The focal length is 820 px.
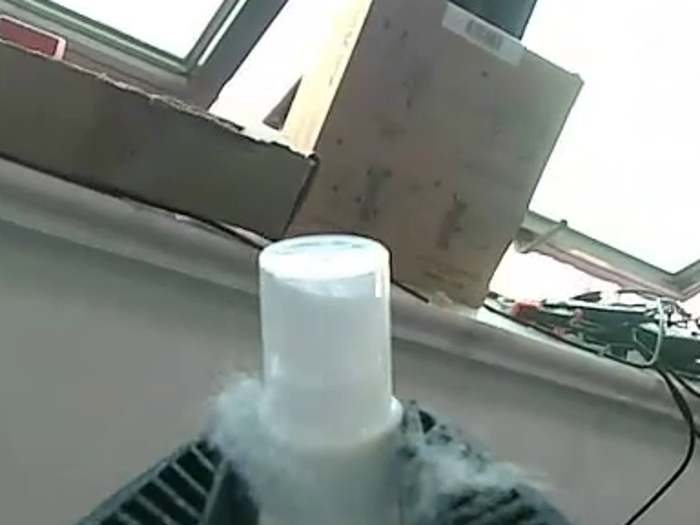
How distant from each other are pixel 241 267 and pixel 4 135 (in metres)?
0.154

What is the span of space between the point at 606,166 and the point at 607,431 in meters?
0.402

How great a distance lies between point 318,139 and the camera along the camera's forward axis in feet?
1.853

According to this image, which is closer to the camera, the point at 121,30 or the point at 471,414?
the point at 471,414

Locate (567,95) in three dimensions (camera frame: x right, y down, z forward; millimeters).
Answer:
(162, -124, 638)

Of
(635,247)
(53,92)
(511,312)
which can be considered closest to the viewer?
(53,92)

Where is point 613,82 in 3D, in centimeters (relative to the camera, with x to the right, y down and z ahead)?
(27.7, -18.9, 90.9)

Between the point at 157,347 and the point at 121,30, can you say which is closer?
the point at 157,347

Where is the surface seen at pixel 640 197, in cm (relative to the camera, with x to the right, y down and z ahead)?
(36.2, -8.0, 106.7)

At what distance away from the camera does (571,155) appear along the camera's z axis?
3.253 ft

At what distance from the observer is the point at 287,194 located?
20.71 inches

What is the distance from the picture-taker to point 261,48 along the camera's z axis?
806 millimetres

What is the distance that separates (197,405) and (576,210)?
2.276 ft

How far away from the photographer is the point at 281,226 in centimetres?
53.2

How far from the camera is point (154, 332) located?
48.3 centimetres

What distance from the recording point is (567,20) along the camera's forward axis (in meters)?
0.836

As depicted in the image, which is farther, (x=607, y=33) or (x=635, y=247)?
(x=635, y=247)

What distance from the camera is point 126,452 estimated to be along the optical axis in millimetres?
491

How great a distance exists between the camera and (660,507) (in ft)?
2.558

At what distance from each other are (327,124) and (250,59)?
10.84 inches

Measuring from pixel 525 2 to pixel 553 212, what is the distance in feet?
1.506

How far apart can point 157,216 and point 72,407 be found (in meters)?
0.122

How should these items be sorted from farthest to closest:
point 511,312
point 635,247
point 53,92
1. point 635,247
2. point 511,312
3. point 53,92
